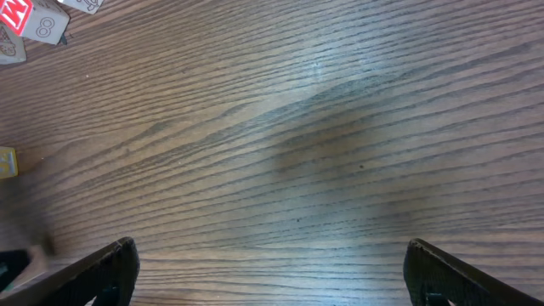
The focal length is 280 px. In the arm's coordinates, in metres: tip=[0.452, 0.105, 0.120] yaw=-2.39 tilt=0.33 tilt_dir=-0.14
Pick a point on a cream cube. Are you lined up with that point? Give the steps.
Cream cube: at (18, 56)
Where the gripper would land: (303, 169)
Gap right in the image ≈ -0.268 m
Gap up in the image ≈ 0.092 m
Image right, in the arm's axes = (cos(yaw), sin(yaw)) = (cos(-2.39), sin(-2.39)) = (-0.731, -0.683)
Image up, in the arm's axes = (-sin(yaw), cos(yaw)) = (0.683, -0.731)
Move = gap right × image right + gap up × image up = -0.268 × (-0.731, -0.683) + 0.092 × (0.683, -0.731) = (0.259, 0.116) m
New position = tip + move = (0.452, 0.105) + (0.259, 0.116) = (0.711, 0.221) m
Length of the move = √(0.259² + 0.116²) = 0.284 m
Lined up (within 0.02 m)? 0.284 ≥ 0.02, so no
